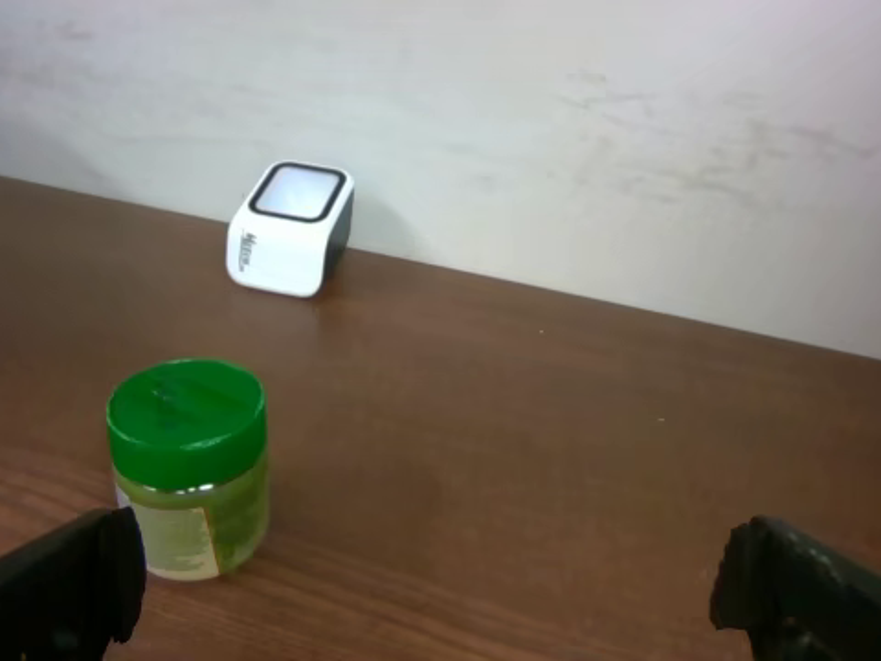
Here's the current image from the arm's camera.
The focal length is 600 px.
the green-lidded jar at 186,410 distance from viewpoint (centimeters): 25.5
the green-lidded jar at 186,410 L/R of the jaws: left
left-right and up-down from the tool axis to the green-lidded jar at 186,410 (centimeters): 10.3 left, then 6.7 down
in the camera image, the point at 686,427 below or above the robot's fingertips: above
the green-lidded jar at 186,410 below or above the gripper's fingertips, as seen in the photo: above
